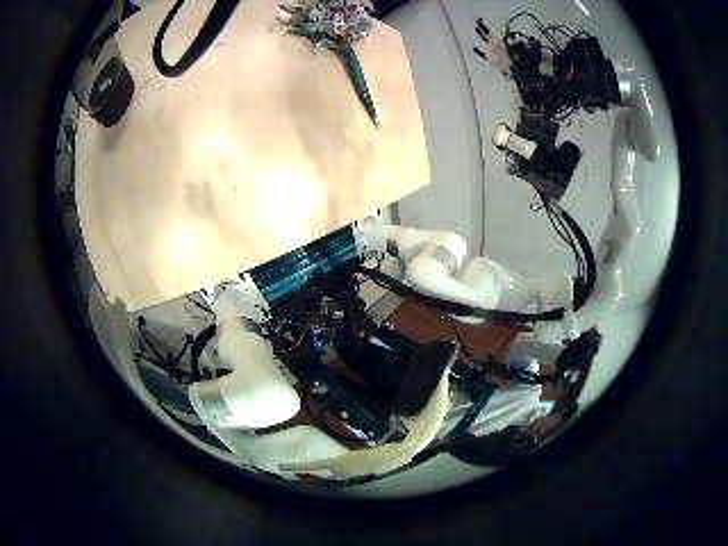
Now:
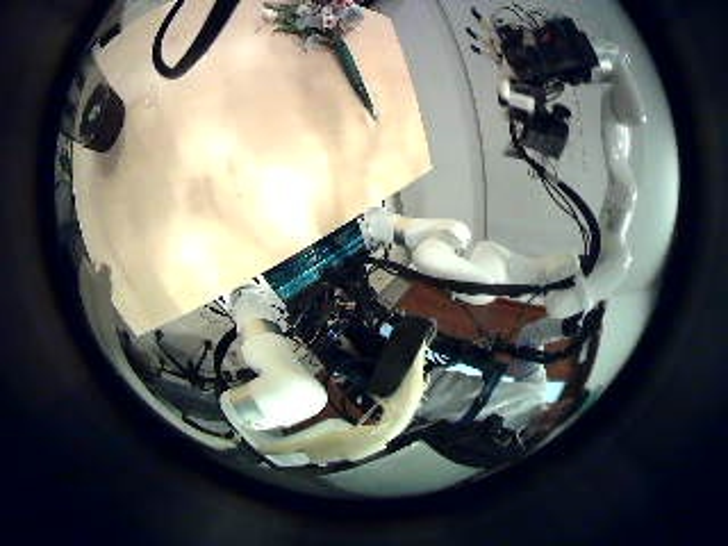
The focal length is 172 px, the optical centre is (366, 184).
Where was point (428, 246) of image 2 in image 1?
[423, 263]
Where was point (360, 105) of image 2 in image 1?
[363, 112]
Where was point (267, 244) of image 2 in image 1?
[257, 242]
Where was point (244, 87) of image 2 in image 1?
[251, 84]
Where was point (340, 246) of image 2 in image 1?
[331, 252]
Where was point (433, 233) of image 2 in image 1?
[428, 247]
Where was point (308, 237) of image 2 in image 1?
[300, 239]
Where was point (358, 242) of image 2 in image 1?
[350, 249]
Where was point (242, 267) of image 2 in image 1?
[230, 262]
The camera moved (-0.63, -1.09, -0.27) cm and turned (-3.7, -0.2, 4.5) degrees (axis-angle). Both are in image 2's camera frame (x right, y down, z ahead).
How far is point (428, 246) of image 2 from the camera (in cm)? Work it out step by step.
In image 1: (423, 263)
Lens distortion: small
Corrected for the turn = (423, 263) rotated by (3.7, 0.2, -4.5) degrees = (428, 245)
Disparity in y = 245 - 246 = -1 px, too small to triangulate
Depth by eye ≈ 36.1 cm
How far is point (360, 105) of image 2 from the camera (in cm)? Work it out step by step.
In image 1: (363, 112)
Lens distortion: small
Corrected for the turn = (363, 112) rotated by (3.7, 0.2, -4.5) degrees = (357, 99)
Disparity in y = 99 - 105 = -6 px, too small to triangulate
Depth by eye ≈ 49.8 cm
